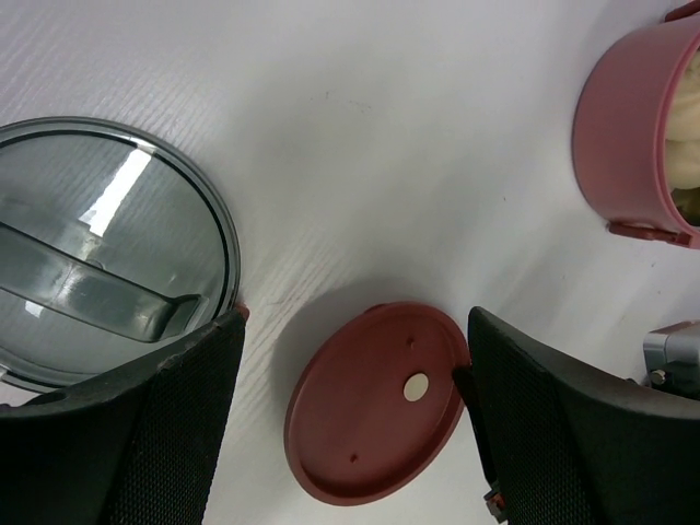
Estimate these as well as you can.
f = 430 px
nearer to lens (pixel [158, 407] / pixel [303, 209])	Pixel [158, 407]
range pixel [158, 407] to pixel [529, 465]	8.0 centimetres
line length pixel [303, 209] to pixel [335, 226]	2.3 centimetres
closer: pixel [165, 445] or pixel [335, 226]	Pixel [165, 445]
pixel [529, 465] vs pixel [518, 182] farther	Pixel [518, 182]
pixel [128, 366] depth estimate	9.2 centimetres
